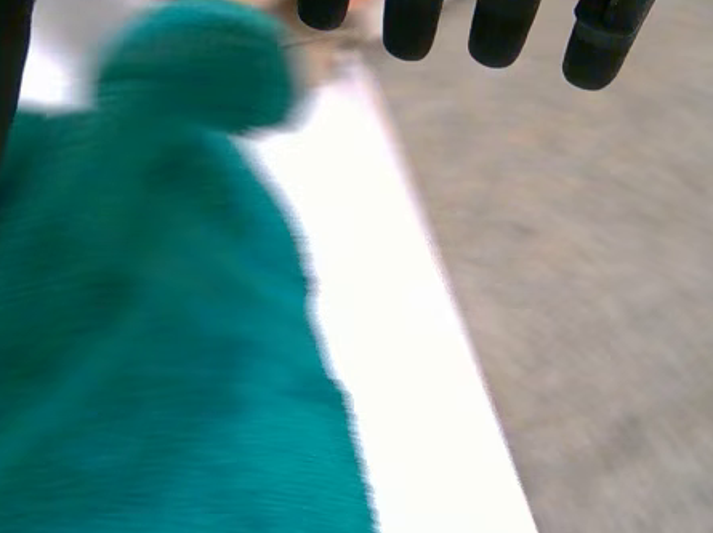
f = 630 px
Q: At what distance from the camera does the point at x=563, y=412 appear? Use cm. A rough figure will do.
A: 63
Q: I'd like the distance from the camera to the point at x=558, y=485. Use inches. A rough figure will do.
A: 24
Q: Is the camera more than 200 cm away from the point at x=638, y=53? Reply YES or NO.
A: NO.
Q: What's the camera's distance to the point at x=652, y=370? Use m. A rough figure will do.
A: 0.60
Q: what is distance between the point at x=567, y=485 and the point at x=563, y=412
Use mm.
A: 68
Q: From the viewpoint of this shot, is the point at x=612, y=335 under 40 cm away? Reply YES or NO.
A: NO.
